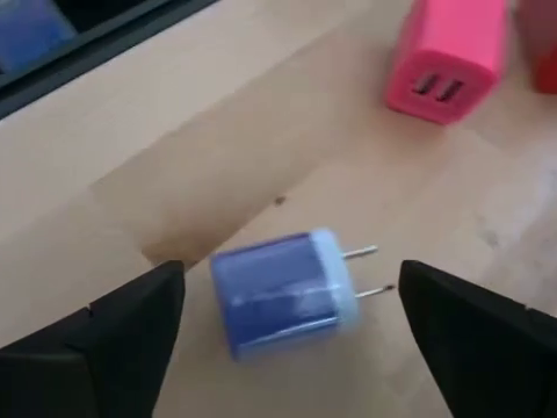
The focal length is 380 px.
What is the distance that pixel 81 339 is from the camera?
6.0 centimetres

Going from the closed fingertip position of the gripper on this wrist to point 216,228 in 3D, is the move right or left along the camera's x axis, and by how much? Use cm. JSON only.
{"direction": "left", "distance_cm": 2.5}

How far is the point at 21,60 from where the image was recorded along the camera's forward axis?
0.470 feet

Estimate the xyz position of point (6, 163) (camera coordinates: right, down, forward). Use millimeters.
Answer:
(-96, -16, 127)

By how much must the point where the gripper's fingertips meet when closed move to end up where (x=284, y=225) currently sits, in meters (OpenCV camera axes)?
(-0.002, -0.013, 0.023)

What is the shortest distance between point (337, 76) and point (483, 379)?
0.126 meters

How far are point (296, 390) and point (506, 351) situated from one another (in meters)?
0.063

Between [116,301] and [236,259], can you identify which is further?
[236,259]

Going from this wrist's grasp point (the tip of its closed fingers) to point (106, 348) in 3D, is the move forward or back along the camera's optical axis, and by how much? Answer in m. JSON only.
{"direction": "back", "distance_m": 0.048}

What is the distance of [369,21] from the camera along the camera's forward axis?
7.00 inches

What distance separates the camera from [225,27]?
6.48 inches

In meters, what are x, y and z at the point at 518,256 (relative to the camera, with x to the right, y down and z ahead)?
(0.086, 0.017, 0.140)

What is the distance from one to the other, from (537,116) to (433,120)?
0.050m

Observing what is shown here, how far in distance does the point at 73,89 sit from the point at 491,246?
0.167m

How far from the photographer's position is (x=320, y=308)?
9.2 cm

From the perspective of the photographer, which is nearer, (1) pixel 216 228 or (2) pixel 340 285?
(2) pixel 340 285

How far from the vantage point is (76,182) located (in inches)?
5.02

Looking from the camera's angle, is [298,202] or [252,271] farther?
[298,202]

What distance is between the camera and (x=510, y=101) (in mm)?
169

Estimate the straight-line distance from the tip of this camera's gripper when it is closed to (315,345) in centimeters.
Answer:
2.6

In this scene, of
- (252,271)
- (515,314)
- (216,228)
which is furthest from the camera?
(216,228)

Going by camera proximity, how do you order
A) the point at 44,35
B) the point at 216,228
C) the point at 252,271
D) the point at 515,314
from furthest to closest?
the point at 44,35 > the point at 216,228 > the point at 252,271 > the point at 515,314

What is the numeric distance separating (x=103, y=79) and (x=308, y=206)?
9.5 centimetres

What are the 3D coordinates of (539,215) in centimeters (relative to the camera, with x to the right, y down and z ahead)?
(9.8, 0.2, 14.8)

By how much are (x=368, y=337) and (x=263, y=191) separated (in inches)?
2.36

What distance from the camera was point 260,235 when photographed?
0.129m

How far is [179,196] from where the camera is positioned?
131 mm
